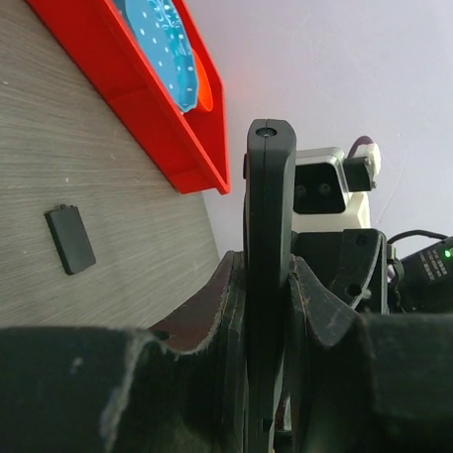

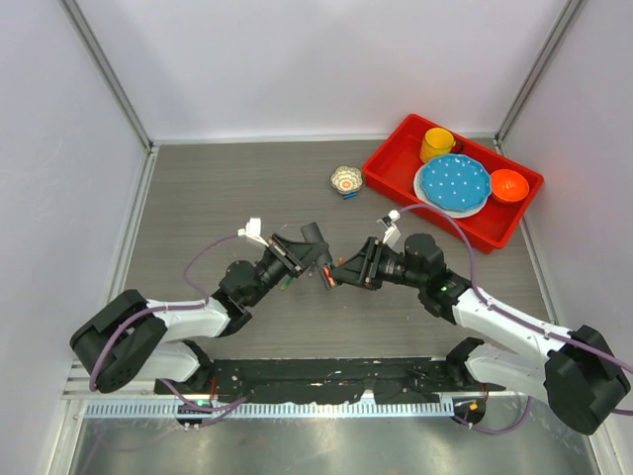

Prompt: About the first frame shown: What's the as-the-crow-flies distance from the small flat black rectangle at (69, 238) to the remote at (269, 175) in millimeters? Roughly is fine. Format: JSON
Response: {"value_mm": 296}

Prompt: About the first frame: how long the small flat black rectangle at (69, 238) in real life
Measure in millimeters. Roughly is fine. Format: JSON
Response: {"value_mm": 61}

